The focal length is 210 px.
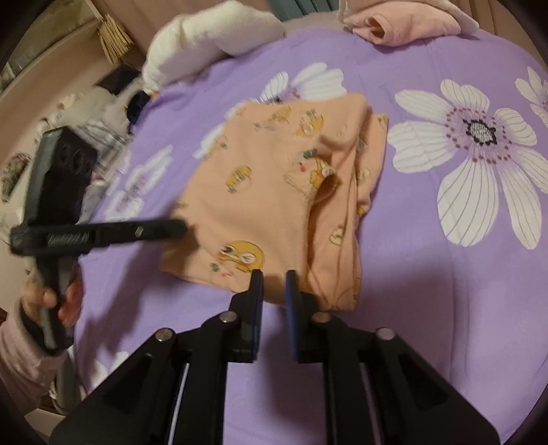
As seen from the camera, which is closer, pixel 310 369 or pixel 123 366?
pixel 123 366

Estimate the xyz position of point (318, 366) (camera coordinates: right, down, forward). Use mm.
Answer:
(25, 82, 100)

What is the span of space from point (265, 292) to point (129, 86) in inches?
56.01

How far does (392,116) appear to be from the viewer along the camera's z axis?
0.184 m

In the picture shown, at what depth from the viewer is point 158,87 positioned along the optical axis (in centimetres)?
48.1

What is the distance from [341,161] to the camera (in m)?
0.145

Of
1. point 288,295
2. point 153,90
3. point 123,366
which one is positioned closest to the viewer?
point 123,366

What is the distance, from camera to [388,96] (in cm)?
20.3

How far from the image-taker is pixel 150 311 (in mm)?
174

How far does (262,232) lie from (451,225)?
0.440 ft

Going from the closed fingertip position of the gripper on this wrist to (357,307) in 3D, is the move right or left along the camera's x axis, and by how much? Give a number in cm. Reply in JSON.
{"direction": "right", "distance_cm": 4.8}

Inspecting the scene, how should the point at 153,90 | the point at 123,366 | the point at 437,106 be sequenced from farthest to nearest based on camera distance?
the point at 153,90, the point at 437,106, the point at 123,366

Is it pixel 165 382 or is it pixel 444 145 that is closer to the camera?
pixel 165 382

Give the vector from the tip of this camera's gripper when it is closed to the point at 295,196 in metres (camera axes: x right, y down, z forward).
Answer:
(0.012, -0.054, 0.003)

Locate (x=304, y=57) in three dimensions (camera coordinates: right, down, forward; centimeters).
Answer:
(5.6, -32.0, 30.7)

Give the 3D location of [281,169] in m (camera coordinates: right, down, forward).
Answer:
(0.004, -0.040, 0.150)

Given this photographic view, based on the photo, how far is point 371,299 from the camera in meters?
0.111

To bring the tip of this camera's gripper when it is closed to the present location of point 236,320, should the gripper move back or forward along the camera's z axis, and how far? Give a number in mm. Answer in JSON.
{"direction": "back", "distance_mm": 54}

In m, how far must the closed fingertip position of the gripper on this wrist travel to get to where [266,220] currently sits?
0.041

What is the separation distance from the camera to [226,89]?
15.81 inches

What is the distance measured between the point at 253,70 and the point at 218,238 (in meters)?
0.403

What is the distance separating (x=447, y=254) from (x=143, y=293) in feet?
0.914

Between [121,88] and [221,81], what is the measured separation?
1112mm

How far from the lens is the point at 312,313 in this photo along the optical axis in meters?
0.082

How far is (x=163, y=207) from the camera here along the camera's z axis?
10.60 inches

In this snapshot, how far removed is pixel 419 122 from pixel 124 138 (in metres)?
1.125

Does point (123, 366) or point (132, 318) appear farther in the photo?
point (132, 318)
